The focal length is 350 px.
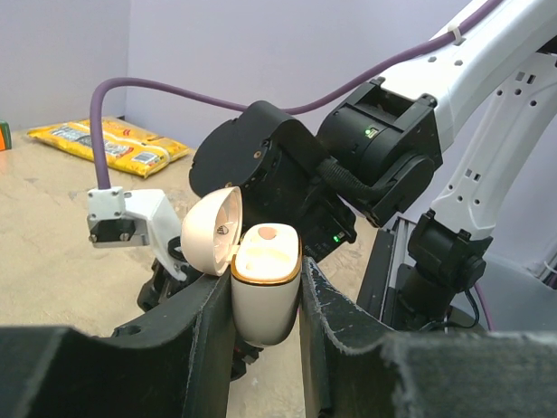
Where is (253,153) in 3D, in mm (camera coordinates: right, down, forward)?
(-13, -29, 182)

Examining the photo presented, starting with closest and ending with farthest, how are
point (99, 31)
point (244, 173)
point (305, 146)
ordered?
point (244, 173), point (305, 146), point (99, 31)

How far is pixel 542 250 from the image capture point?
26.09 inches

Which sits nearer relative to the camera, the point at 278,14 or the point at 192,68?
the point at 278,14

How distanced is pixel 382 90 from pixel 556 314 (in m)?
0.575

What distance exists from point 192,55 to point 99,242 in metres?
0.678

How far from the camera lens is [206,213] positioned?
0.109m

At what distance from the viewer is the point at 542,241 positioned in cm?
65.9

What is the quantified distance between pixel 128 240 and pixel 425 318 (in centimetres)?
39.8

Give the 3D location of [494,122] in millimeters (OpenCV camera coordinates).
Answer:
(224, -90, 357)

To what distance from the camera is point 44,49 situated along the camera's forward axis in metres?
0.674

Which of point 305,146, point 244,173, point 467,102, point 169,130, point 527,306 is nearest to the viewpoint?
point 244,173

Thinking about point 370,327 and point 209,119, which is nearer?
point 370,327

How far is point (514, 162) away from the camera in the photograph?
357 mm

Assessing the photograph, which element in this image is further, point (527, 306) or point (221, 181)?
point (527, 306)

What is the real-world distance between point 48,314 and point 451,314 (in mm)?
504

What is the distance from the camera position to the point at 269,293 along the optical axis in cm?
10.5

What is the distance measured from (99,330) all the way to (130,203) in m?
0.184

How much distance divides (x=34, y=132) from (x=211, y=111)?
1.144ft

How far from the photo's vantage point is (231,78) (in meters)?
0.781

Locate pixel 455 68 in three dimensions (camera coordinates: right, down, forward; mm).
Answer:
(120, -95, 234)

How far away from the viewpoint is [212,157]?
0.647 ft

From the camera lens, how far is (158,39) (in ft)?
2.673
